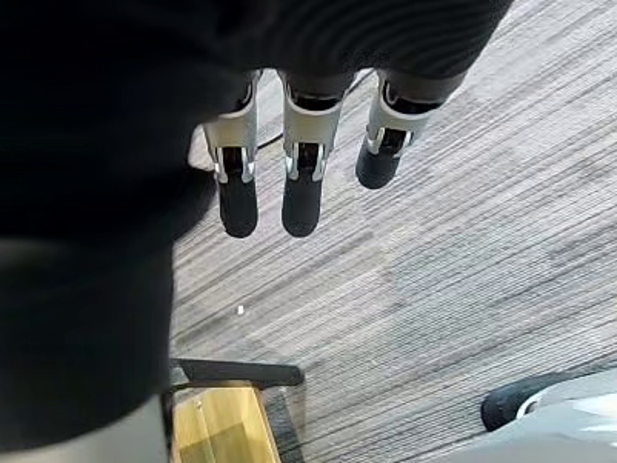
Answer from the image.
**I want to know how far the surface at (211, 334) is from the camera. Roughly is fine.**
about 73 cm

**I want to know how far the surface at (342, 225) is from the camera. Roughly is fine.**
about 67 cm

**I want to know how far the surface at (297, 174) is from the camera. Roughly is fine.**
about 16 cm

**I want to know how far the surface at (197, 277) is from the camera. Roughly is fine.**
about 77 cm

**I want to know how far the surface at (386, 305) is from the camera. Roughly is fine.**
about 61 cm

**I want to know how far the surface at (331, 125) is from the camera. Roughly is fine.**
about 14 cm

**How far is the surface at (400, 377) from me, looking through this camera? Roughly is fine.**
about 58 cm

**Could you work out the distance between the surface at (331, 125) and the surface at (297, 174)? Roughly is fine.**
about 3 cm

